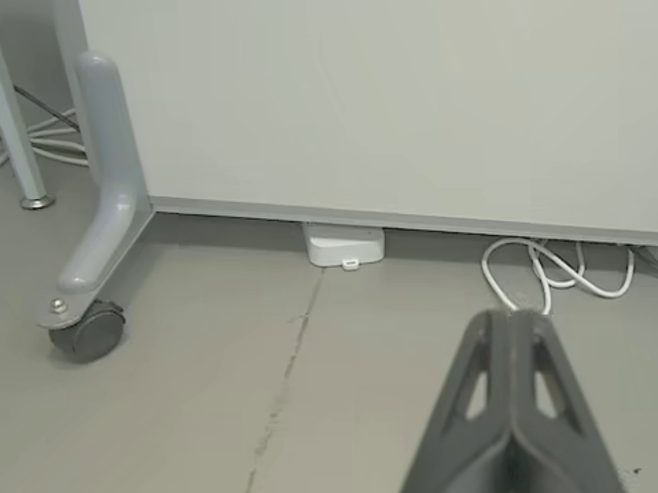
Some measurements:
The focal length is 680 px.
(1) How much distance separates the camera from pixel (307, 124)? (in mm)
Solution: 769
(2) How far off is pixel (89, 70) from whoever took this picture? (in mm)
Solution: 769
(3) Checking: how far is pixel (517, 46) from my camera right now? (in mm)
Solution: 673
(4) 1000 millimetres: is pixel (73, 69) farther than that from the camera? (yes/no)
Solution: no
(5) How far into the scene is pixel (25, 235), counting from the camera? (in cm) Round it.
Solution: 94
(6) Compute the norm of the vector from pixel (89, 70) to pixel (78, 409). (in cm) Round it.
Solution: 33
